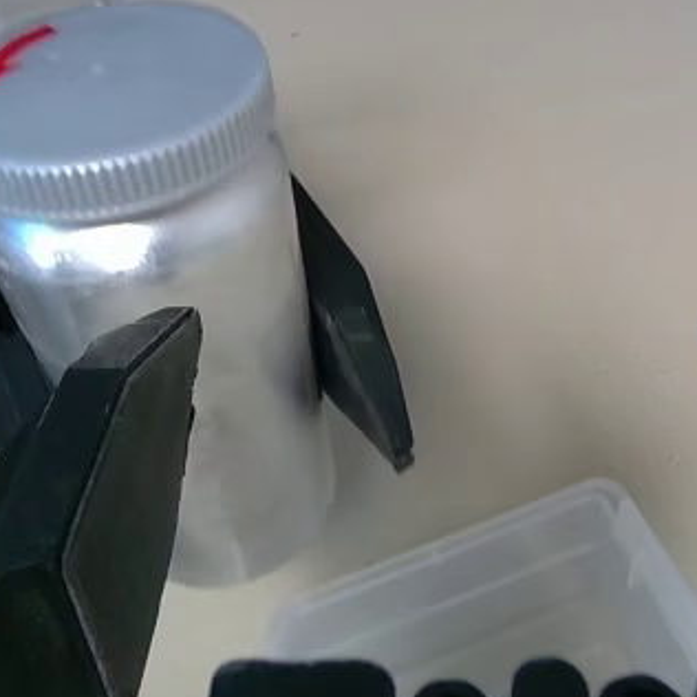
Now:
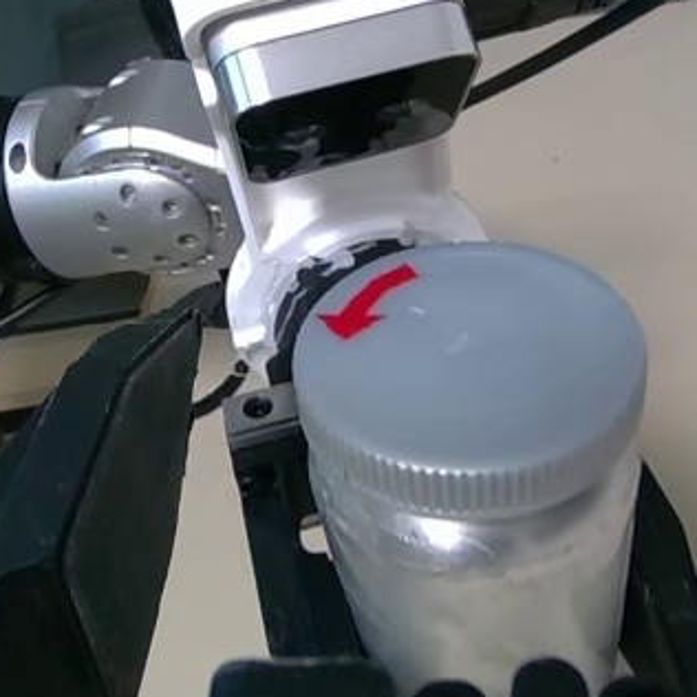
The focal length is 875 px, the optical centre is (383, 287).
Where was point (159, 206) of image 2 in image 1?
out of view
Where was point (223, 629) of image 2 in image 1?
hidden
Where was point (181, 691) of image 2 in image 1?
out of view
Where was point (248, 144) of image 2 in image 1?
out of view
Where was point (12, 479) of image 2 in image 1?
on the gripper
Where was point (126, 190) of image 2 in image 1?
out of view
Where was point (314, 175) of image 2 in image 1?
out of view
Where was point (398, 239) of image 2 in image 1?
hidden
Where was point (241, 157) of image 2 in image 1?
out of view
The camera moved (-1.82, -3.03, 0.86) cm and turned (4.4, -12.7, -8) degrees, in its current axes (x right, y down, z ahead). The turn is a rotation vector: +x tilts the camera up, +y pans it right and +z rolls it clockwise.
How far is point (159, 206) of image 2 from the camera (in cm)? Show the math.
Match in image 1: out of view, so can't triangulate
Depth ≈ 22.0 cm
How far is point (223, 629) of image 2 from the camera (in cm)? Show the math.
Match in image 1: hidden, so can't triangulate
Depth ≈ 31.8 cm
